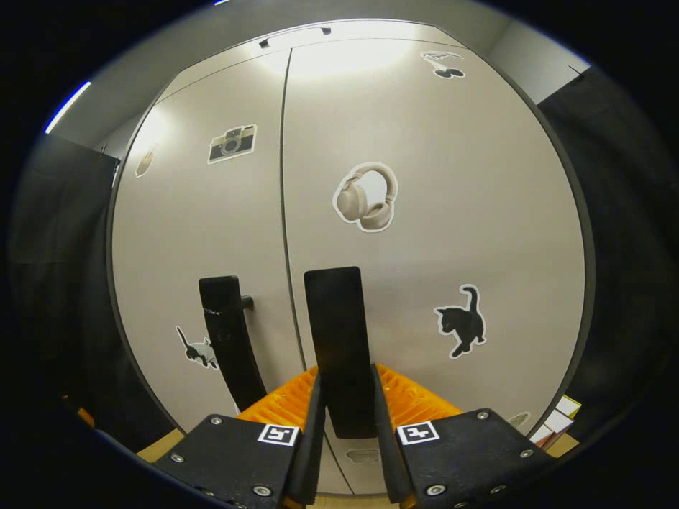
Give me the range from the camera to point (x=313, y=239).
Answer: 15.6 centimeters.
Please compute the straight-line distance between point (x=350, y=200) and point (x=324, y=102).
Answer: 11.5 centimeters.
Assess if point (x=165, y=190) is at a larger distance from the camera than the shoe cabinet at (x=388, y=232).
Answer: Yep.
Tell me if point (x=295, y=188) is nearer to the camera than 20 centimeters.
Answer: Yep.
